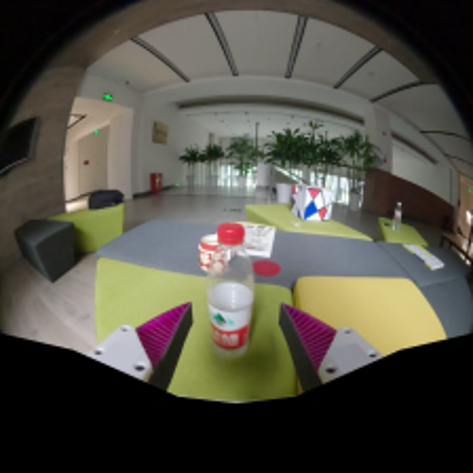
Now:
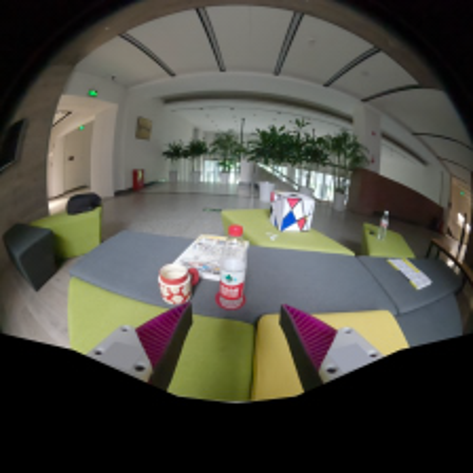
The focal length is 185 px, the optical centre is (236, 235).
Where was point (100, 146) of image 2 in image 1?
[117, 150]
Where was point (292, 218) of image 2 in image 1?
[313, 208]
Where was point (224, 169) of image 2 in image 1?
[241, 173]
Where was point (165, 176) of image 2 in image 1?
[183, 180]
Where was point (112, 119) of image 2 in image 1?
[129, 123]
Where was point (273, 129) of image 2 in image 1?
[288, 131]
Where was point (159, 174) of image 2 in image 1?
[176, 178]
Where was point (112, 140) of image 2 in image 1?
[130, 144]
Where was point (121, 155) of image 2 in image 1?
[138, 158]
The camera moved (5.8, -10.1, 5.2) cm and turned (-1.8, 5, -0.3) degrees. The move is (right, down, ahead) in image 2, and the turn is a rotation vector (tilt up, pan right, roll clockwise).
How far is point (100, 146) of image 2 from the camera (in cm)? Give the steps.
Same point in image 1: (117, 150)
Lens distortion: too large to triangulate
Estimated depth ≈ 333.3 cm
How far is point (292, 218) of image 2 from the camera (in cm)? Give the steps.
Same point in image 1: (313, 208)
Lens distortion: too large to triangulate
Estimated depth ≈ 106.0 cm
